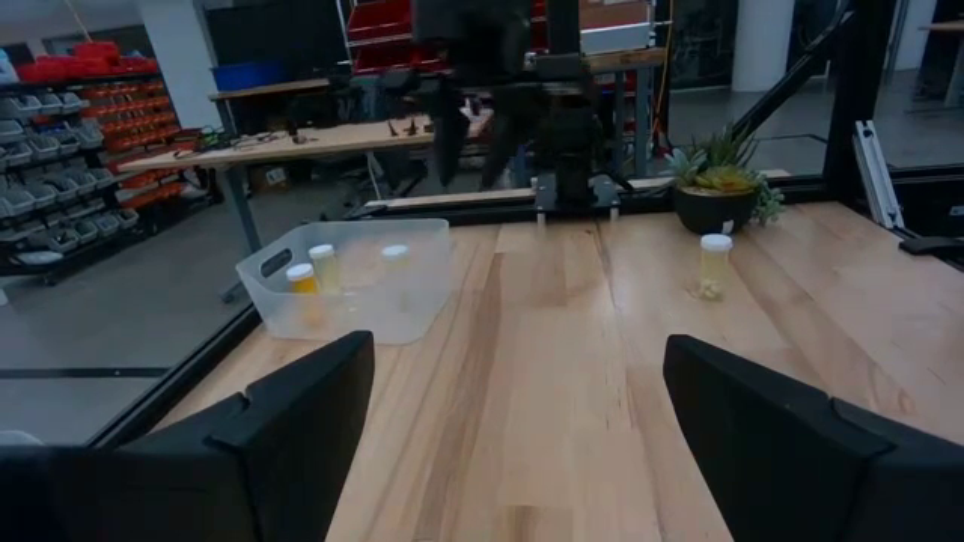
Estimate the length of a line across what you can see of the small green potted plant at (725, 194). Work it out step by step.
Actual size ≈ 12.1 cm
Edge pixels: (701, 142), (740, 227)
Size in the image = √((740 - 701)² + (227 - 142)²) = 94 px
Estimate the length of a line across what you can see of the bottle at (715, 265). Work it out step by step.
Actual size ≈ 6.6 cm
Edge pixels: (714, 300), (717, 235)
Size in the image = √((717 - 714)² + (300 - 235)²) = 65 px
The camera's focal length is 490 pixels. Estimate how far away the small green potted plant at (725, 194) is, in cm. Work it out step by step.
Depth = focal length · actual size / size in the image = 490 · 12.1 / 94 = 63.1 cm
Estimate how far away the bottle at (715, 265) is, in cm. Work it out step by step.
Depth = focal length · actual size / size in the image = 490 · 6.6 / 65 = 49.8 cm
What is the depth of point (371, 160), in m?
3.226
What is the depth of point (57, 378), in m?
2.177
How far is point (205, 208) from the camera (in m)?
4.598
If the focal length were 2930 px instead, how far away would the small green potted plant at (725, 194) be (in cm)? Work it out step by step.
Depth = focal length · actual size / size in the image = 2930 · 12.1 / 94 = 377.2 cm
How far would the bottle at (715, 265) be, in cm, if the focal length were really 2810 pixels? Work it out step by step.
Depth = focal length · actual size / size in the image = 2810 · 6.6 / 65 = 285.3 cm
